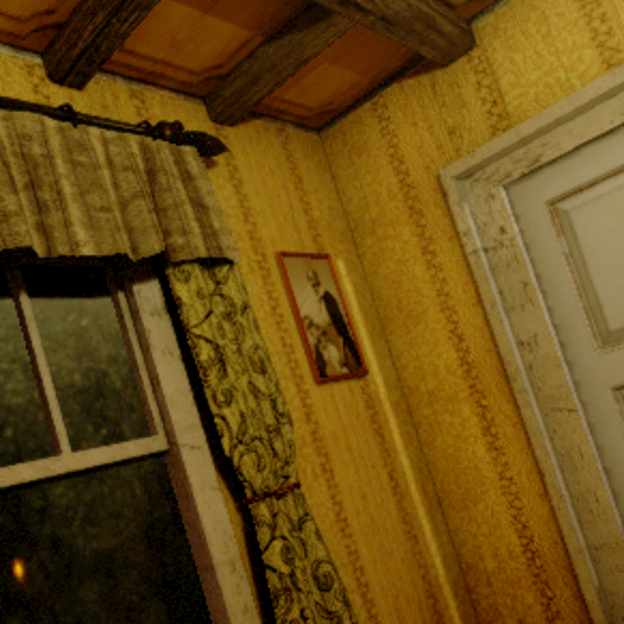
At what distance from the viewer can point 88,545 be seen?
202 centimetres

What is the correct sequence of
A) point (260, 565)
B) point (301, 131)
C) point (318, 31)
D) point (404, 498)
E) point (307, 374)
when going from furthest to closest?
1. point (301, 131)
2. point (404, 498)
3. point (307, 374)
4. point (318, 31)
5. point (260, 565)

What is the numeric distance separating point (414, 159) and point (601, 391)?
1401mm

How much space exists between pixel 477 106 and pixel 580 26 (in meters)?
0.47

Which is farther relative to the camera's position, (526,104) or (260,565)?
(526,104)

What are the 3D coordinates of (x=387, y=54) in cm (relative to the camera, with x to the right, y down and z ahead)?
(31, -116, 352)

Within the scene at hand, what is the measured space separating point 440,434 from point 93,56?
2.35 metres

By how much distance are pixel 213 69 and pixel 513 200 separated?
148 centimetres

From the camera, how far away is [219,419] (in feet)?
7.95

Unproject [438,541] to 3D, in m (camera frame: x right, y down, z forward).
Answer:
(0.61, 1.16, 3.44)

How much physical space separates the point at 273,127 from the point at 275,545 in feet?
7.06

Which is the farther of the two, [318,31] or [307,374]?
[307,374]

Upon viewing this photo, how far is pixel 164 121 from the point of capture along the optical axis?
8.95ft

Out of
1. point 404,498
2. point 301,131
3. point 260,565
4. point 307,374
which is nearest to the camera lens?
point 260,565

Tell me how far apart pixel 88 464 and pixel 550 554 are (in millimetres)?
2255

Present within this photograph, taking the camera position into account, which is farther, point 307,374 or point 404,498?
point 404,498

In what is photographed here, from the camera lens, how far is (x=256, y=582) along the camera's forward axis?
7.84 ft

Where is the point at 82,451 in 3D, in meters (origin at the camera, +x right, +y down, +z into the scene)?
(-0.75, 0.45, 2.09)

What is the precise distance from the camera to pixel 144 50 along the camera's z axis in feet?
9.11

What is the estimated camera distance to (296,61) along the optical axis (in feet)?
10.0

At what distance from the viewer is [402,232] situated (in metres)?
3.71

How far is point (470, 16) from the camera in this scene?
3.49 meters

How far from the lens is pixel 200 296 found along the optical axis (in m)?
2.53
